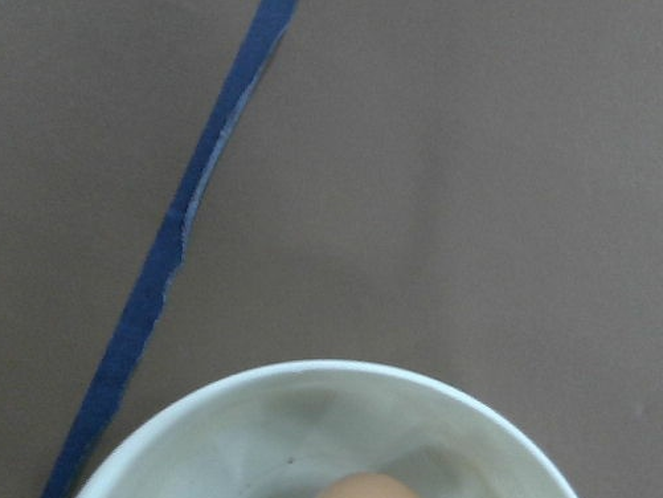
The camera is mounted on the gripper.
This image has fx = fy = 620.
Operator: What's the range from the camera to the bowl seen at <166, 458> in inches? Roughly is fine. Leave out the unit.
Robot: 6
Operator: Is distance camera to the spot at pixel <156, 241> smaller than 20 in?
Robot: Yes
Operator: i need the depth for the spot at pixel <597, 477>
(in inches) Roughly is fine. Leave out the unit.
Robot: 7
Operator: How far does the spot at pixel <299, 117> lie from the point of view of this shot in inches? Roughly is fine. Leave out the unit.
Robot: 7
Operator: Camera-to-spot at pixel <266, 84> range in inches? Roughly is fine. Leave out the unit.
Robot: 7
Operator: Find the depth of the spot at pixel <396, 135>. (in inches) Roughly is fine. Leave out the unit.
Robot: 7
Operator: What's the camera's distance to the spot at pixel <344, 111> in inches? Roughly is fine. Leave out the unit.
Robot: 7
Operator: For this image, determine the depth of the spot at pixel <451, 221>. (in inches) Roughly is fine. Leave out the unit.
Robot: 7
